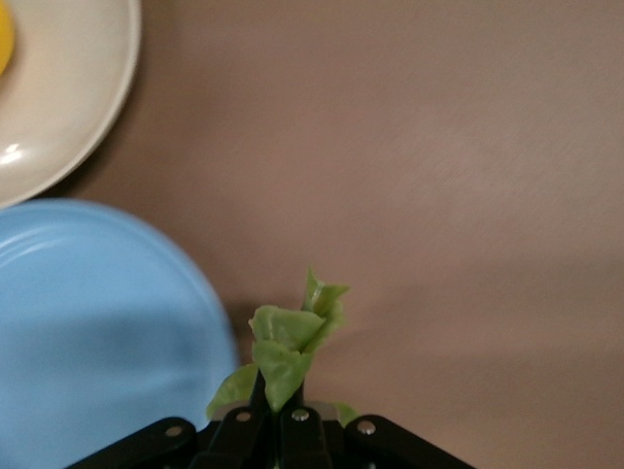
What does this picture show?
A black robotic gripper is holding something green and leafy over a brown surface, with a blue plate and part of an off-white dish on the left.
how far between the leaf at 283,352 and the beige plate at 60,91
[cm] Digits only.
21.4
Please compare the beige plate at 60,91 and the leaf at 283,352 and say which is nearer to the camera.
leaf
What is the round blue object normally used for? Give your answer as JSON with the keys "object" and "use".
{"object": "plate", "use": "holding or serving food"}
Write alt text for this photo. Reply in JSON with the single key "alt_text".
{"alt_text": "A black gripper holding a green leafy piece above a brown surface, beside a blue plate and a cream dish."}
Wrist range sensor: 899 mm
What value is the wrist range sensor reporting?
899 mm
